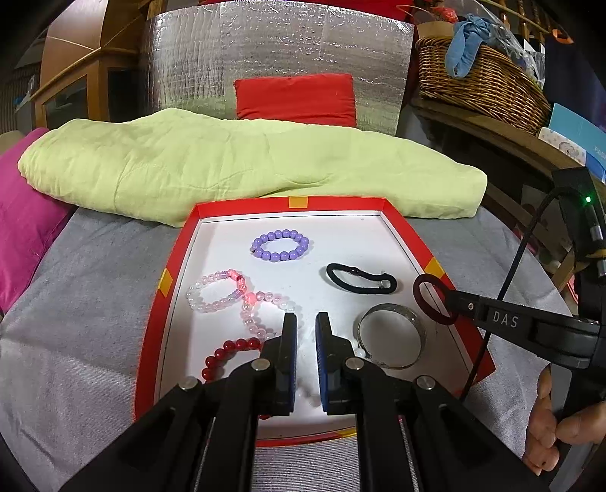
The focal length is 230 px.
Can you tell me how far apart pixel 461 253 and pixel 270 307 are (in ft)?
0.952

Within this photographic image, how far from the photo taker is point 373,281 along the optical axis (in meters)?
0.222

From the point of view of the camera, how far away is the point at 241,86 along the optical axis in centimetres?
61.2

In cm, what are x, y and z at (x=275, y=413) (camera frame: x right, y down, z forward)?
(-0.9, 5.1, 6.4)

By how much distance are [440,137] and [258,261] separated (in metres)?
1.018

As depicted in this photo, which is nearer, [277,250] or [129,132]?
[277,250]

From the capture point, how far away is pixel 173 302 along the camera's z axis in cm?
18.9

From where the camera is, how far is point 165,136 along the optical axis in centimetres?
31.5

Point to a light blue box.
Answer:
(580, 140)

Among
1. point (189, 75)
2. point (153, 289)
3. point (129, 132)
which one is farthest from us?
point (189, 75)

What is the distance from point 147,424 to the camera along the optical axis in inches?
1.68

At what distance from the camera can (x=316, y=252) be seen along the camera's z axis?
25.2 centimetres

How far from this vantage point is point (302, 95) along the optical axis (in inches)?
24.63

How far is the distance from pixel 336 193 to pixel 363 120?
25.73 inches

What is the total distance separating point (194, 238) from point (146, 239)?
0.078m

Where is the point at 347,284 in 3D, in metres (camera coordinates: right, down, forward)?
(0.041, 0.023, 0.209)

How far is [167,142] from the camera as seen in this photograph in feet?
0.947

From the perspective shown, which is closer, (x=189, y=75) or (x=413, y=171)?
(x=413, y=171)
